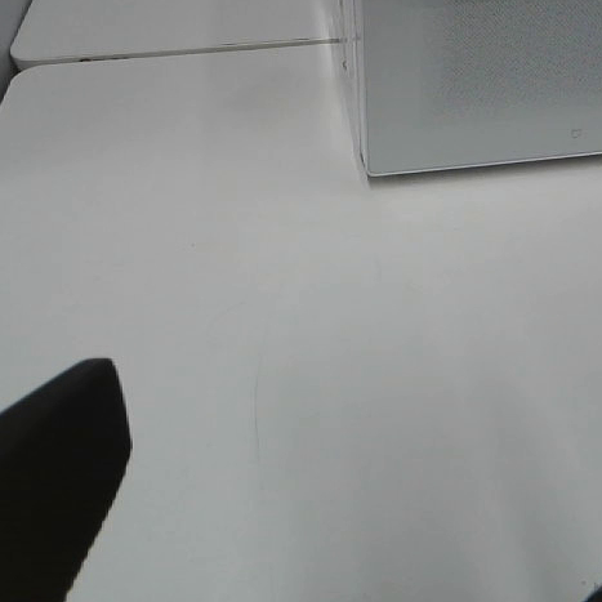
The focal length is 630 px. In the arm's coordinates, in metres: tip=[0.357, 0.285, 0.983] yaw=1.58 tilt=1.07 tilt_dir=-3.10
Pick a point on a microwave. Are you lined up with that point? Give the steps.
Microwave: pixel (468, 75)
Where the gripper would land if lowered straight down: below the picture
Error right in the picture ≈ 0.061 m
Error up in the picture ≈ 0.355 m
Picture right, in the arm's axes = (cos(yaw), sin(yaw)) = (cos(1.58), sin(1.58)) = (-0.009, 1.000)
Picture up, in the arm's axes = (-sin(yaw), cos(yaw)) = (-1.000, -0.009)
Move = error right · picture right + error up · picture up = 0.061 · (-0.009, 1.000) + 0.355 · (-1.000, -0.009) = (-0.356, 0.058) m
Target = tip + move = (0.357, 0.285) + (-0.356, 0.058) = (0.001, 0.343) m
Length of the move = √((-0.356)² + 0.058²) = 0.361 m
Lined up (within 0.02 m)? 0.361 ≥ 0.02, so no
